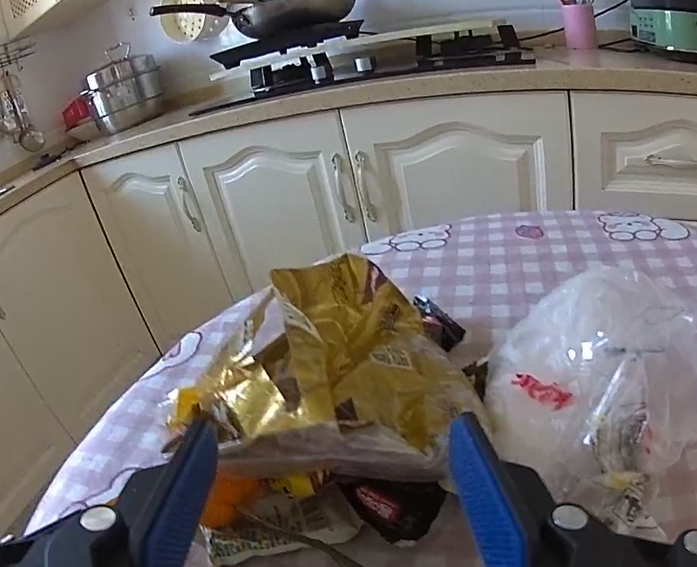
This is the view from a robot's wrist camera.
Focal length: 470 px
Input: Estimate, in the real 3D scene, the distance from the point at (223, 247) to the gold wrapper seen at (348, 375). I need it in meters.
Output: I get 0.998 meters.
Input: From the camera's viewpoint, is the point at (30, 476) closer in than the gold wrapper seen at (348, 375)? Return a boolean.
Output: False
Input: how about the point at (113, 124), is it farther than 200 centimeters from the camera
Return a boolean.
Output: False
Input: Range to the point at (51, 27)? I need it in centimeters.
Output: About 140.6 centimeters.
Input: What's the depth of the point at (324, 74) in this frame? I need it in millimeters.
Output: Roughly 900 millimeters from the viewpoint.
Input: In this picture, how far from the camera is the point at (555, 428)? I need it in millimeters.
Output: The camera is 164 millimeters from the point at (555, 428).
